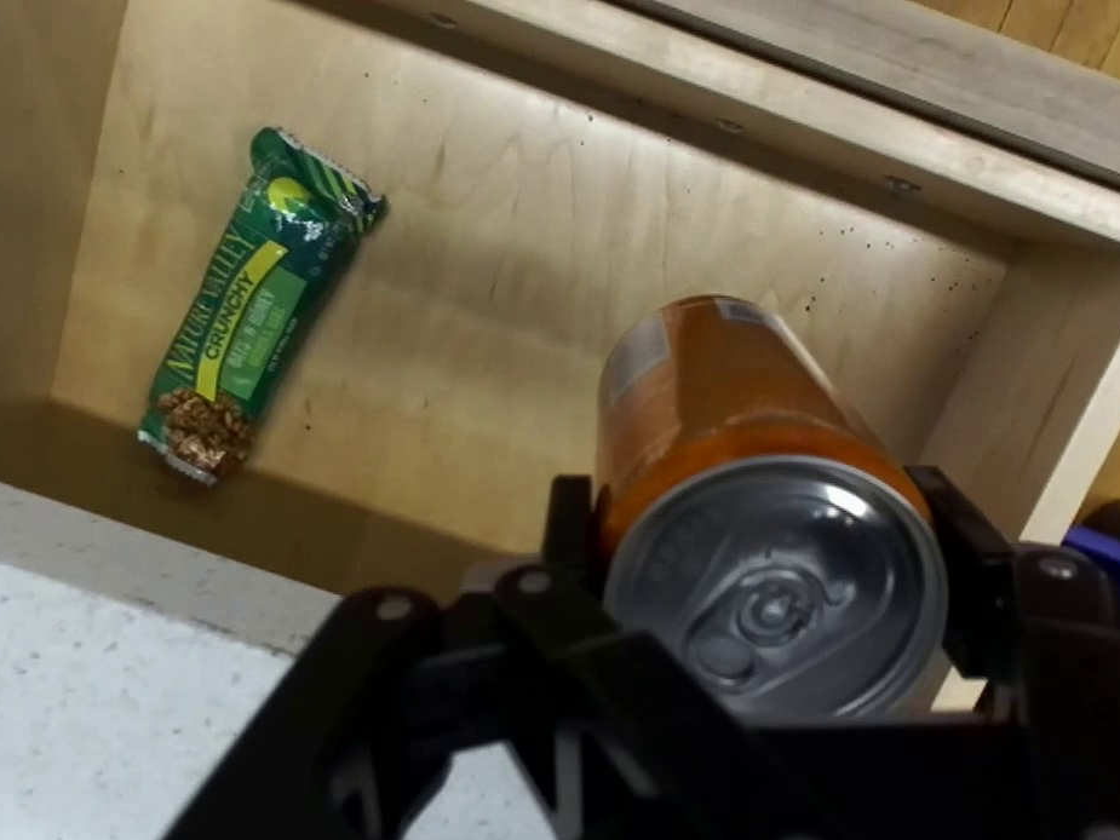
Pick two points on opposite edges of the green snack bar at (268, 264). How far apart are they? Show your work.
True size ≈ 13.1 cm
Endpoints: (161, 455), (328, 160)
Size in pixels = √((328 - 161)² + (455 - 160)²) = 339 px
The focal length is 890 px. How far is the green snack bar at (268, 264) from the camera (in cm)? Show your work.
Depth = focal length · true size / size in pixels = 890 · 13.1 / 339 = 34.4 cm
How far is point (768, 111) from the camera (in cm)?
24.1
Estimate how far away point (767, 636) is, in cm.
14.4
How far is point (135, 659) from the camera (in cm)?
21.6
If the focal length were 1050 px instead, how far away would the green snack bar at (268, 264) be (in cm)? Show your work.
Depth = focal length · true size / size in pixels = 1050 · 13.1 / 339 = 40.6 cm
